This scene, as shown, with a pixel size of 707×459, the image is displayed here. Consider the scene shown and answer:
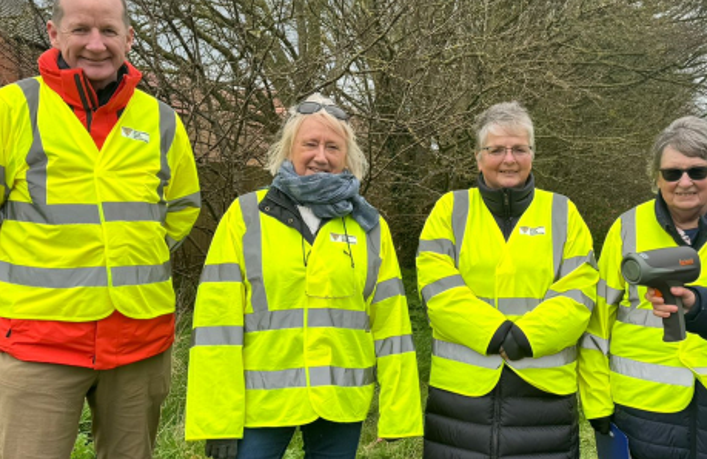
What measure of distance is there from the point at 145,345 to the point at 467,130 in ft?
16.7

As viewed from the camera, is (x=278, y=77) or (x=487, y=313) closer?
(x=487, y=313)

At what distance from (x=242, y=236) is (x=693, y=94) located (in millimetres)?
11815

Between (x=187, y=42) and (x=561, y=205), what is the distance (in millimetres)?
4501

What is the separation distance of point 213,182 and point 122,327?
402 centimetres

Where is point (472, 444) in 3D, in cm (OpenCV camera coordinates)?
(47, 86, 298)

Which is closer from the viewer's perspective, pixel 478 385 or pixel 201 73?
pixel 478 385

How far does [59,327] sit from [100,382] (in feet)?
1.03

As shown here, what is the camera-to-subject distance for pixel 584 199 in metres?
10.3

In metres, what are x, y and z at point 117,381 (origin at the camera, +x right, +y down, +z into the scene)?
(-0.86, 0.56, 2.93)

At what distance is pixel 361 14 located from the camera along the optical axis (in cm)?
672

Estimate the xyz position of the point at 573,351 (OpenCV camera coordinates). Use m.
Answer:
(0.90, 0.50, 3.03)

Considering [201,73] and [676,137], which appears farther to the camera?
[201,73]

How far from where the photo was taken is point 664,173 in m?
2.98

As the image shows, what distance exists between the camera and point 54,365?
9.05 ft

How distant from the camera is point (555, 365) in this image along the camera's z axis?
9.70 ft

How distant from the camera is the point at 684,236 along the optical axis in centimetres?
299

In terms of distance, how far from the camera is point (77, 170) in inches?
110

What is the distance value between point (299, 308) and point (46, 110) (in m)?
1.10

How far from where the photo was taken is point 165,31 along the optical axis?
21.4ft

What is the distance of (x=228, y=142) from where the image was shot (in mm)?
6451
